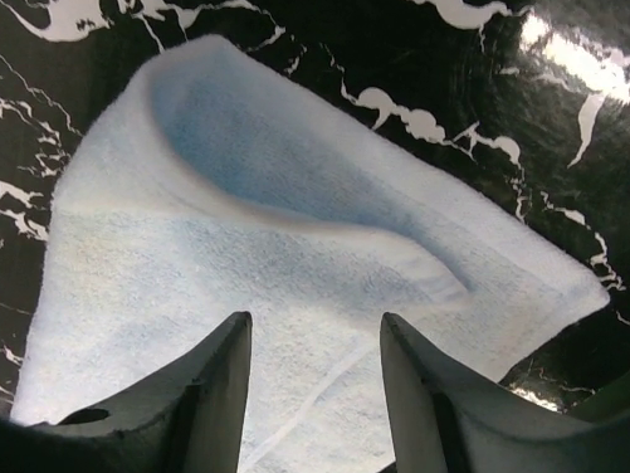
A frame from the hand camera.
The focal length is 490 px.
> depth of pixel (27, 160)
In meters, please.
Around 0.195 meters.
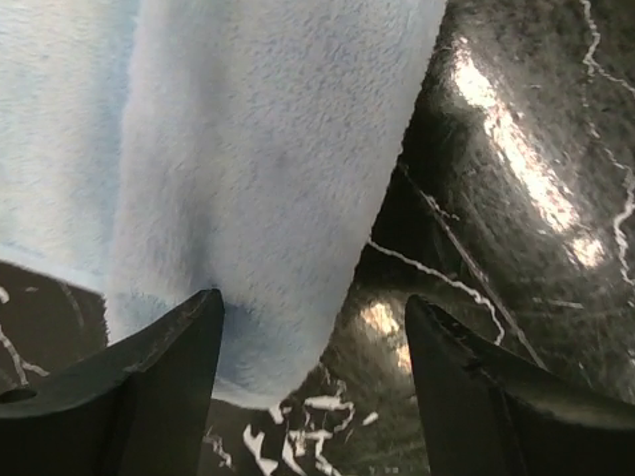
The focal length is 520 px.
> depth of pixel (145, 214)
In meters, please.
Around 0.144 meters.
